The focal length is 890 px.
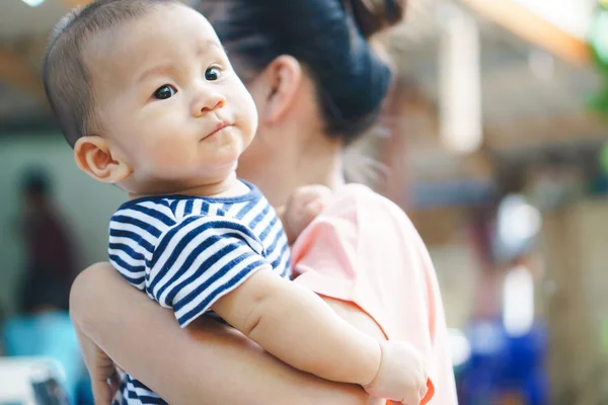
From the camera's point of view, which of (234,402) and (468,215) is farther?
(468,215)

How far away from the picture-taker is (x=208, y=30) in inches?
40.8

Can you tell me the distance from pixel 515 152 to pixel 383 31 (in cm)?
1038

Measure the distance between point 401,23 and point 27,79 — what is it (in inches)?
234

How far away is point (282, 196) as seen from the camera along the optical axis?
143 cm

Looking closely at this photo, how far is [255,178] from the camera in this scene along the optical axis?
143cm

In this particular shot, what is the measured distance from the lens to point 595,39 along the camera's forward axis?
4.95 meters

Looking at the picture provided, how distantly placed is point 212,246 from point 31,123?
8.17 m

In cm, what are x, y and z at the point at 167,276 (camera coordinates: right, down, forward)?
(-14, 8, 94)

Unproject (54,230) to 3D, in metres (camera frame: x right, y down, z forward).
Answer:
(-1.77, 0.20, 6.27)

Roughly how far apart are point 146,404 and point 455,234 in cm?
1308

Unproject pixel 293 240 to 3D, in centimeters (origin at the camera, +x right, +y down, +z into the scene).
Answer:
(-2, 5, 128)

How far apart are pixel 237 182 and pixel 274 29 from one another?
0.42 meters

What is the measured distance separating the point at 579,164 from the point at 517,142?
150 cm

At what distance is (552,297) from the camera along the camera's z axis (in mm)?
10977

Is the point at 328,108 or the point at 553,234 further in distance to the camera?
the point at 553,234

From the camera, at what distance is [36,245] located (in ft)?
20.3

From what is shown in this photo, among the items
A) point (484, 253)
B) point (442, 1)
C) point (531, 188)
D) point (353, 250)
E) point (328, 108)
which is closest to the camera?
point (353, 250)

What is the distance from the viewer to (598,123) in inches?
373

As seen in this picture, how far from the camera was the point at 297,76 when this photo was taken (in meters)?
1.40

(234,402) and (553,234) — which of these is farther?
(553,234)

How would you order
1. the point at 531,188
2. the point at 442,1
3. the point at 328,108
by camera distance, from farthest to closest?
the point at 531,188
the point at 442,1
the point at 328,108

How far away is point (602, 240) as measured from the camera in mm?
11125
